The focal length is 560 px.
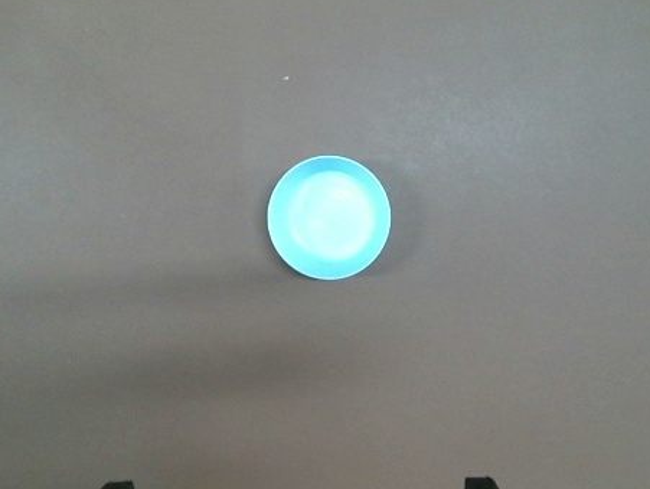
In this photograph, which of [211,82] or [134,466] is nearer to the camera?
[211,82]

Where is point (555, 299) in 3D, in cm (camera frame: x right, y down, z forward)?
(24.3, 5.8, 57.9)

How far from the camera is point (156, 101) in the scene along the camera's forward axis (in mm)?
592

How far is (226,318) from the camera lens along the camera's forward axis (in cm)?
60.8

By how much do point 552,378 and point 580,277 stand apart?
4.43 inches

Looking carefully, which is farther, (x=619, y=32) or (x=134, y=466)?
(x=134, y=466)

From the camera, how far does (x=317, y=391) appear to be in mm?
608

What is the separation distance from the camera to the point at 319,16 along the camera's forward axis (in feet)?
1.88

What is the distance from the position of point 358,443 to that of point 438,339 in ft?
0.49

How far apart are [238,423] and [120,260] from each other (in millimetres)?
222

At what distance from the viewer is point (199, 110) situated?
0.59 metres

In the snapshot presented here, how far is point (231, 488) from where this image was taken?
24.58 inches

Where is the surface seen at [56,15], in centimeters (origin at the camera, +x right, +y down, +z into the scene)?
(-27.4, -23.4, 59.1)

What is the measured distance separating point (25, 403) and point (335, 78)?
0.50 meters

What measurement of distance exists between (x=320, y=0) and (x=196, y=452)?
1.647ft

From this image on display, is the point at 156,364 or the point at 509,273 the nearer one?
the point at 509,273

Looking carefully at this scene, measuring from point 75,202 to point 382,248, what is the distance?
33.3 cm

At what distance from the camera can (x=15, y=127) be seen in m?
0.60

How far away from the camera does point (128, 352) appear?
619mm

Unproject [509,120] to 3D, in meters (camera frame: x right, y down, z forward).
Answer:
(0.186, -0.124, 0.567)

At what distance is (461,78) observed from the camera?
0.57 m
